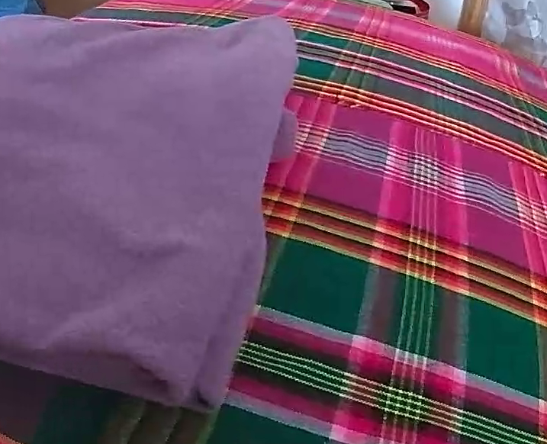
Less than 20 centimetres between the lens and the surface at column 467, row 316?
yep

Seen from the camera, which is farther off, the surface at column 409, row 297 or the surface at column 41, row 419?
the surface at column 409, row 297

How far does the camera sit from the surface at column 481, row 349, in cm?
15.9 centimetres

please estimate depth for the surface at column 334, row 218
(Unit: cm)
20.2 centimetres

Report the depth value at the surface at column 464, row 384. (Unit: cm)
14.7 centimetres

the depth at the surface at column 304, row 396, in cm?
13.6 centimetres

How far is the surface at column 409, row 297 from the surface at column 467, row 316, in cm?
2.5 centimetres

